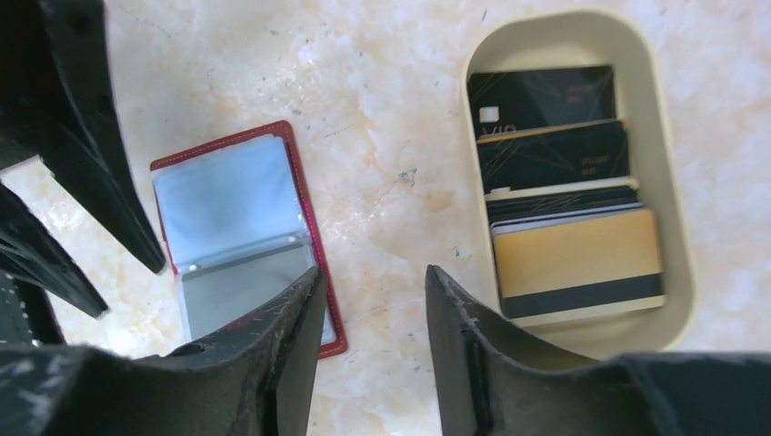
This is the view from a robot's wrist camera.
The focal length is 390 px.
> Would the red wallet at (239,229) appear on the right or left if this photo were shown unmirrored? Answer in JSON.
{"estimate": "left"}
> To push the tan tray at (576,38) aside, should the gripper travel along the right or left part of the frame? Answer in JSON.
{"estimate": "right"}
